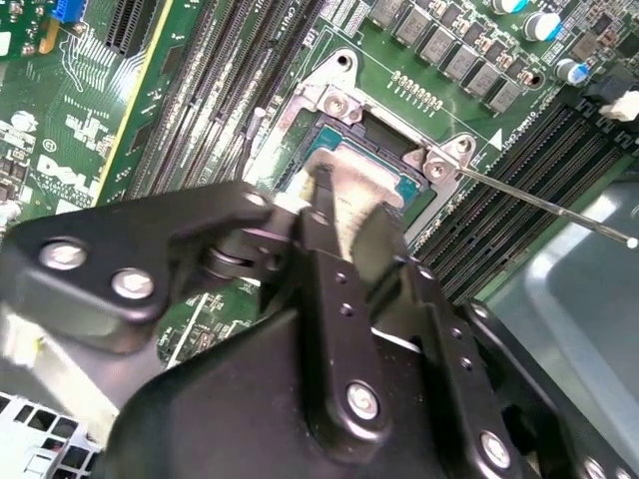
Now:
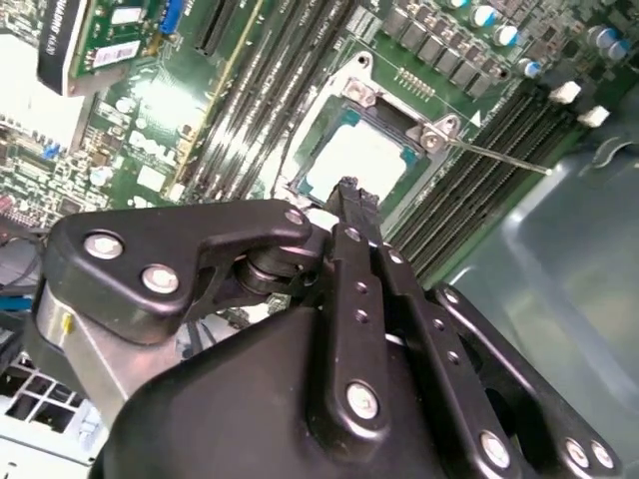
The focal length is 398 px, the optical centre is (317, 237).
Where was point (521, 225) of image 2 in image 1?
[551, 272]
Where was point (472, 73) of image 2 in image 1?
[495, 79]
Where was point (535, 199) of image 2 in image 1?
[570, 240]
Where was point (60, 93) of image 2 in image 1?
out of view
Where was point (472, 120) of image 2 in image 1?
[492, 141]
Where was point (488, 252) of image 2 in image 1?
[508, 307]
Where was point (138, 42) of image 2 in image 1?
[7, 34]
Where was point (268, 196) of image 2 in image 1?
hidden
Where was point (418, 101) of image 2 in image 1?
[420, 116]
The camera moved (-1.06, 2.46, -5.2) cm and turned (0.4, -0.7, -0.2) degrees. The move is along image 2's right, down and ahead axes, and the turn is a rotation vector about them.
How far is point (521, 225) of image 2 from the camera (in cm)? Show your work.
Same point in image 1: (551, 272)
Lens distortion: small
With the camera's turn undone = (551, 272) rotated by (-0.4, 0.7, 0.2) degrees = (558, 276)
Disparity in y = 276 − 225 = 51 px
Pixels from centre = 276 − 237 = 39 px
Depth = (focal length × move down − pixels from centre × move ahead) ÷ disparity = (398 × 2.46 − 39 × (-5.2)) ÷ 51 = (979.08 − (-202.8)) ÷ 51 = 1181.88 ÷ 51 = 23.2 cm
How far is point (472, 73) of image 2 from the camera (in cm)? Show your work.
Same point in image 1: (495, 79)
Lens distortion: small
With the camera's turn undone = (495, 79) rotated by (-0.4, 0.7, 0.2) degrees = (501, 82)
Disparity in x = 501 − 472 = 29 px
Pixels from centre = 501 − 317 = 184 px
Depth = (focal length × move right − pixels from centre × move ahead) ÷ disparity = (398 × (-1.06) − 184 × (-5.2)) ÷ 29 = (-421.88 − (-956.8)) ÷ 29 = 534.92 ÷ 29 = 18.4 cm
